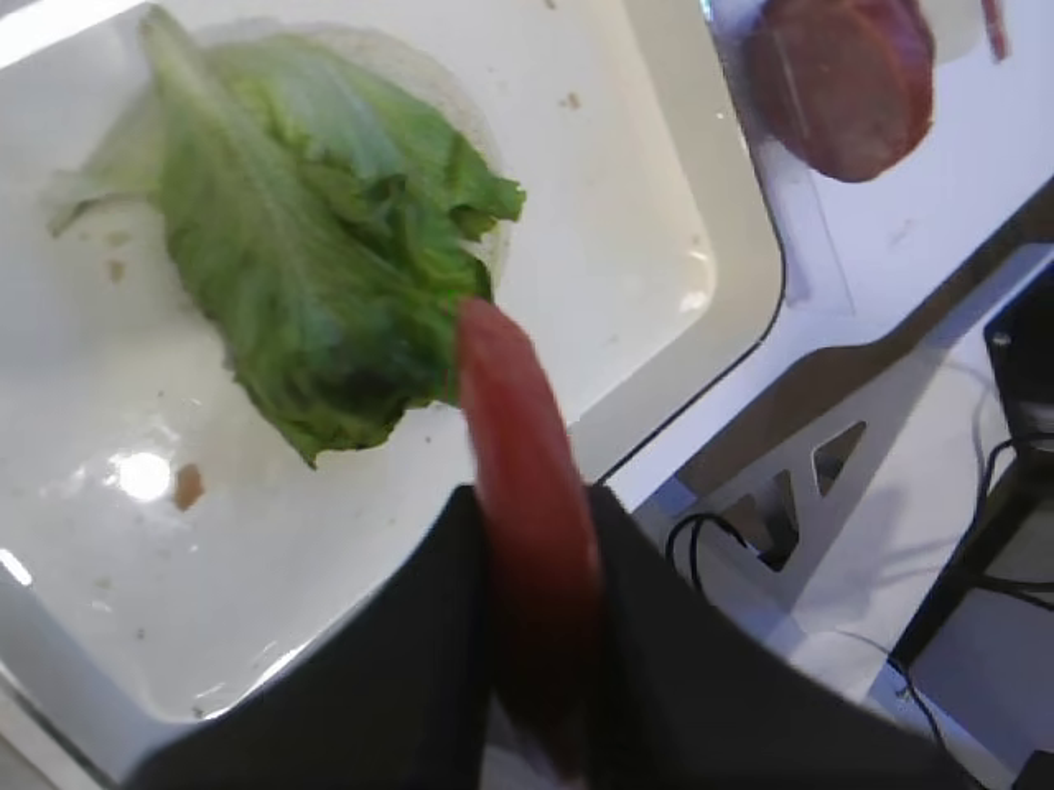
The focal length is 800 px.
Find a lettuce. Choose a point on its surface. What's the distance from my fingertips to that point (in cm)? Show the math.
Where the fingertips would meet: pixel (535, 543), depth: about 12.1 cm
Lettuce: pixel (320, 198), depth: about 18.2 cm
Ahead = object depth - fingertip depth = 18.2 - 12.1 = 6.1 cm
Right of the fingertips: about -4.8 cm
Down from the fingertips: about -6.4 cm
Distance = sqrt(ahead^2 + right^2 + down^2) = sqrt(6.1^2 + (-4.8)^2 + (-6.4)^2) = 10.1 cm
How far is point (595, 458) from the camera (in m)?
0.262
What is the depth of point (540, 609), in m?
0.095
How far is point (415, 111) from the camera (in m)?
0.209
